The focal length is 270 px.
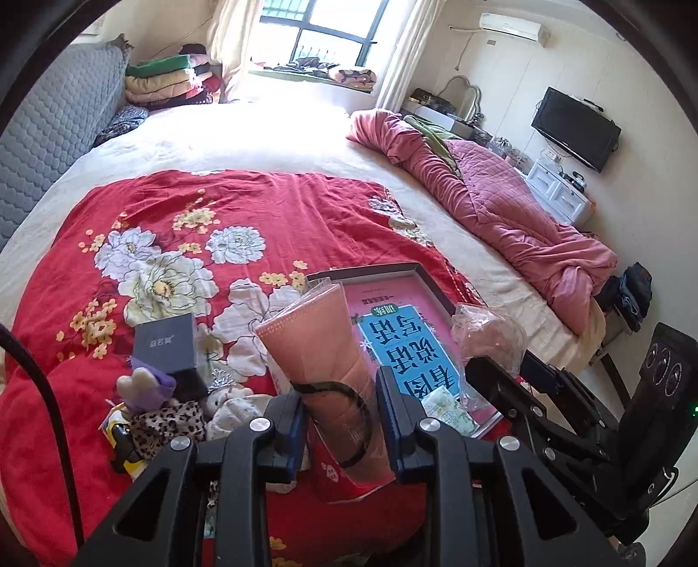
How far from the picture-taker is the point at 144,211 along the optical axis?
40.3cm

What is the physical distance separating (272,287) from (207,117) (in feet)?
3.82

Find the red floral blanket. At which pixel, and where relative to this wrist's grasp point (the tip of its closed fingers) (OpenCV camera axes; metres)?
(183, 210), offset (-0.328, -0.226, 0.311)

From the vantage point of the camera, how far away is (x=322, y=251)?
1.533 ft

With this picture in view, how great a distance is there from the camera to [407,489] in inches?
9.69

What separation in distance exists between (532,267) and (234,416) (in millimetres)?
793

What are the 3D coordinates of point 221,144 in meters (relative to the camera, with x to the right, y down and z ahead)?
(-0.418, -0.539, 0.711)

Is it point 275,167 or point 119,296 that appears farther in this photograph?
point 275,167

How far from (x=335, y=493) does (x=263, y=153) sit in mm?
865

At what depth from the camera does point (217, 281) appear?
1.170ft

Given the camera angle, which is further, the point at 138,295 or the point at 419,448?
the point at 138,295

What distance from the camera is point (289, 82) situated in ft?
6.42

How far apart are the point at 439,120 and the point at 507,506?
9.967 feet

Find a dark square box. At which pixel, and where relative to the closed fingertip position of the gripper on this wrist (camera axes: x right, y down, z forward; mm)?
(167, 345), offset (-176, 5, 90)

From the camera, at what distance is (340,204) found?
1.898 ft

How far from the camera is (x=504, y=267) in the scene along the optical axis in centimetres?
65.4

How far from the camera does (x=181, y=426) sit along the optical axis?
182 mm

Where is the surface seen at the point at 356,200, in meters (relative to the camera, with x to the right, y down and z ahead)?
(0.025, -0.263, 0.637)

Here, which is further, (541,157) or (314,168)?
(541,157)
